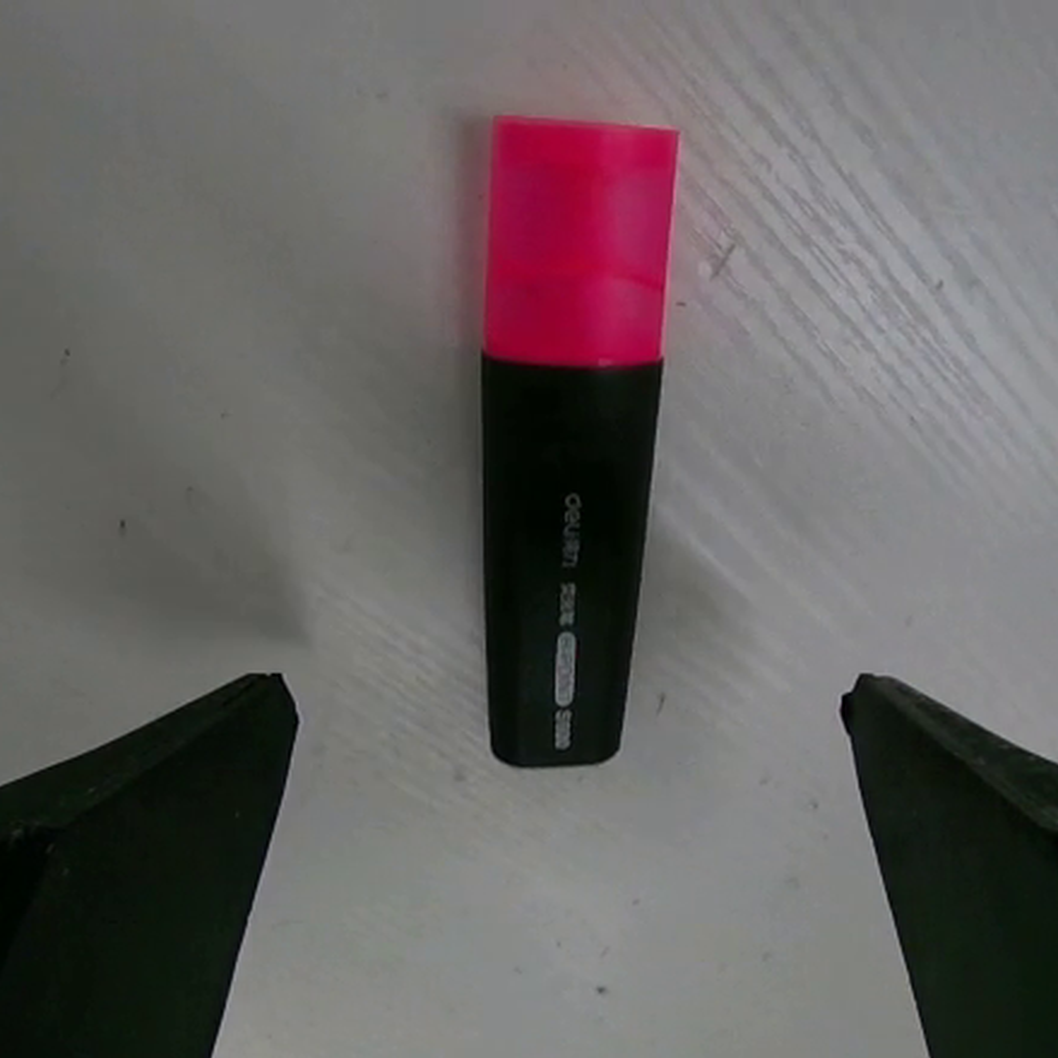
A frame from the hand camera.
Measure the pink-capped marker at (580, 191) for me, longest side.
close to 0.103 meters

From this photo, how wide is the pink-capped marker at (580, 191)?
I'd put it at 0.026 meters.

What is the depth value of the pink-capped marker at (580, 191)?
The pink-capped marker at (580, 191) sits about 0.127 meters away.

